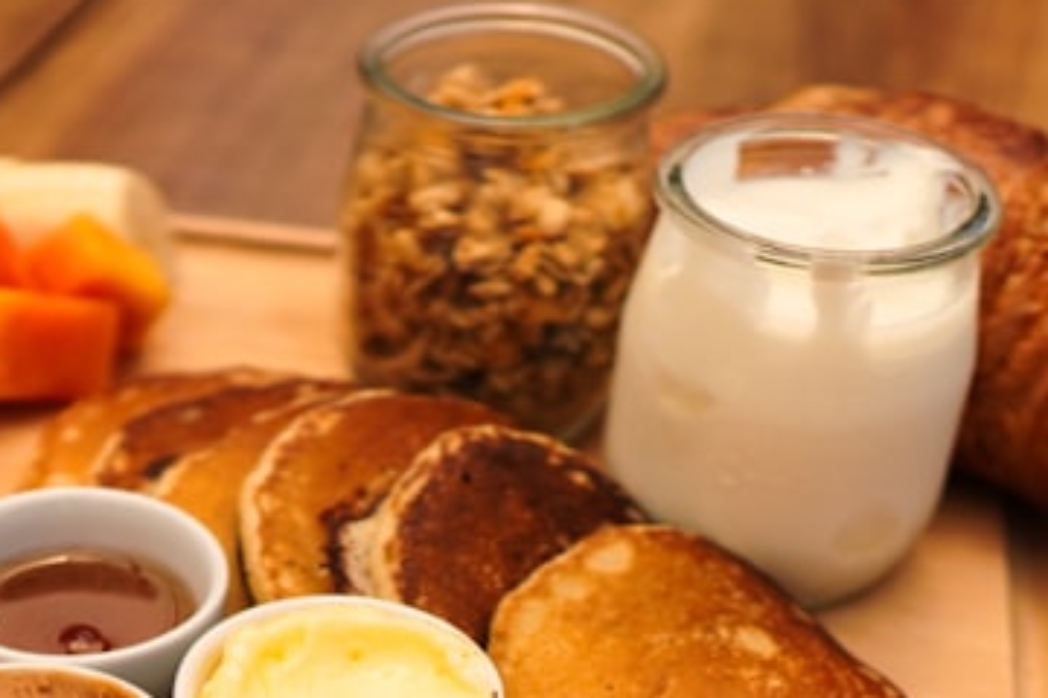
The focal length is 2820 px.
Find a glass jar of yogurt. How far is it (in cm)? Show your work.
Position in the image: (802, 341)
Opposite edges: (767, 574), (836, 120)
Span in the image = √((836 − 767)² + (574 − 120)²) = 459 px
Actual span ≈ 8.1 cm
Distance from the camera = focal length × actual span / span in the image = 2820 × 8.1 / 459 = 49.8 cm
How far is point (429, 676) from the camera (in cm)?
45.8
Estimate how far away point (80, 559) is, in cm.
49.5
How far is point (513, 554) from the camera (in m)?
0.493
